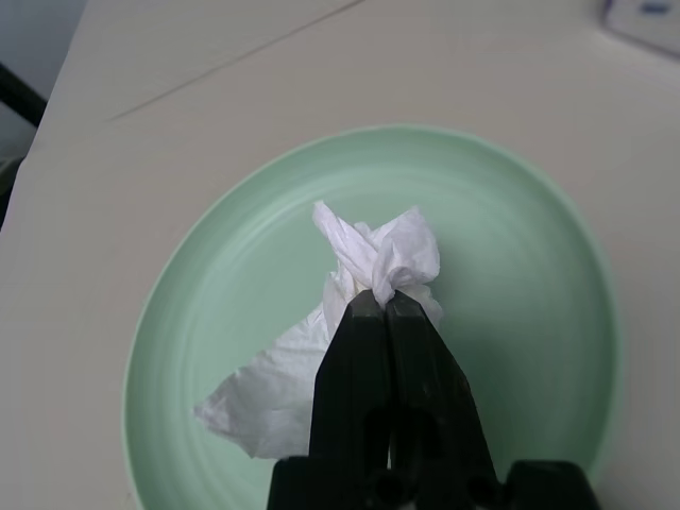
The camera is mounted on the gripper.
pixel of the mint-green plate:
(531,276)
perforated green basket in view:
No.
